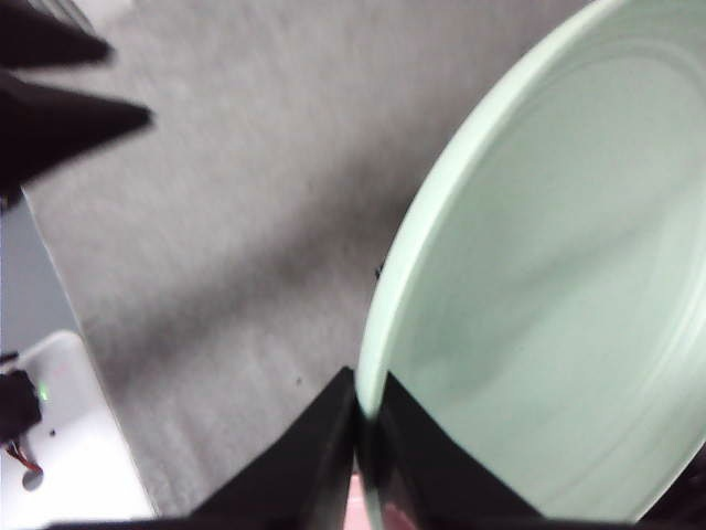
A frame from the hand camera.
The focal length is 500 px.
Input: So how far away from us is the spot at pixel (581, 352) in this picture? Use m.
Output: About 0.174 meters.
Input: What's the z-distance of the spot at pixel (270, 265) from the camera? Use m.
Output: About 0.457 meters.
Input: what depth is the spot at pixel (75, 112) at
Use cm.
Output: About 22.1 centimeters.
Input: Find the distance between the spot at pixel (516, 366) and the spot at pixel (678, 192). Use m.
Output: About 0.078 meters.
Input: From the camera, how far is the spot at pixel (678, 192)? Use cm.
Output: About 16.4 centimeters.
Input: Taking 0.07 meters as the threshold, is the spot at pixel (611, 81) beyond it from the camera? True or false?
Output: True.
